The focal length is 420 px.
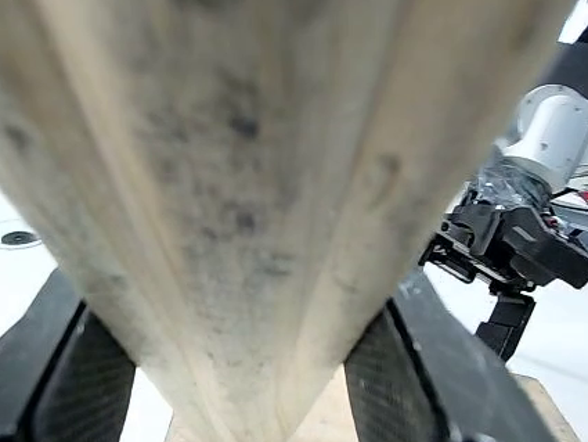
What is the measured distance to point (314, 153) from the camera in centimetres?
4.3

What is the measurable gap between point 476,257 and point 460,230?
19 mm

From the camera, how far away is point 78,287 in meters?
0.057

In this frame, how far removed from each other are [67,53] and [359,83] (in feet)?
0.084

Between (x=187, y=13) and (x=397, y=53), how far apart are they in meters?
0.018

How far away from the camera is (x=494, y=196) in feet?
0.899

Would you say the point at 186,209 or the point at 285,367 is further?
the point at 285,367

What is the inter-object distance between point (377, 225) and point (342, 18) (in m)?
0.025

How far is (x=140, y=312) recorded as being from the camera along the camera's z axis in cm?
6.0

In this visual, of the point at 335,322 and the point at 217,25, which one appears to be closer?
the point at 217,25

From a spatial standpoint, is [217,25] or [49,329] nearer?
[217,25]

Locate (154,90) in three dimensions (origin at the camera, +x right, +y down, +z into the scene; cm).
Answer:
(-1.3, -1.2, 3.7)

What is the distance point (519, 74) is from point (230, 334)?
0.160ft

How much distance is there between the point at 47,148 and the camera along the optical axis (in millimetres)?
40

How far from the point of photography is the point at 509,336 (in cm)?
29.3

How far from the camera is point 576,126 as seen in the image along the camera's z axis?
313 millimetres

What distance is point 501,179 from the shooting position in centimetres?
28.6

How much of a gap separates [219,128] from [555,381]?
40.8 cm

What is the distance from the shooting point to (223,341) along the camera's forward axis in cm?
6.5

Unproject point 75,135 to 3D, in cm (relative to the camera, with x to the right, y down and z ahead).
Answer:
(-2.1, -0.8, 3.9)

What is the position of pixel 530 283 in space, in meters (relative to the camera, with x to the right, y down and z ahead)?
(0.144, 0.039, 0.275)
